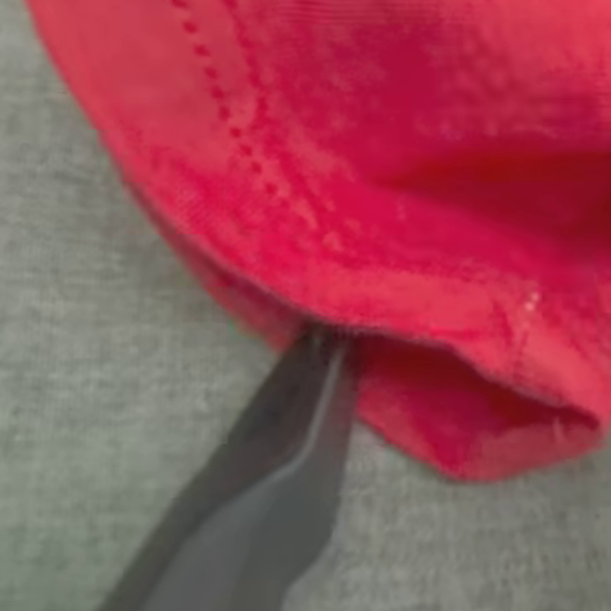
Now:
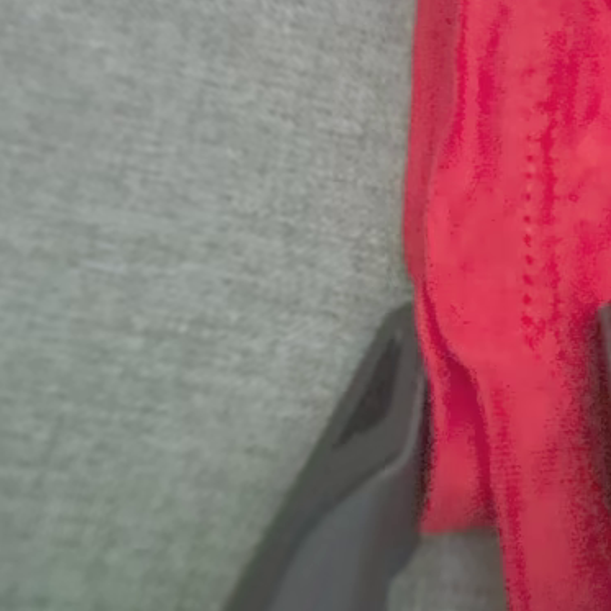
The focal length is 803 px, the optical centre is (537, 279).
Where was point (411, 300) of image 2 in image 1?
moved
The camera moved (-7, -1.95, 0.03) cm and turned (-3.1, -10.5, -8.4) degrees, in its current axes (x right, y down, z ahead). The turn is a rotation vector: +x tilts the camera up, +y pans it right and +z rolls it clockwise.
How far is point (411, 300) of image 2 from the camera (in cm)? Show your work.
Same point in image 1: it moved, so can't triangulate
Estimated depth: about 10.1 cm
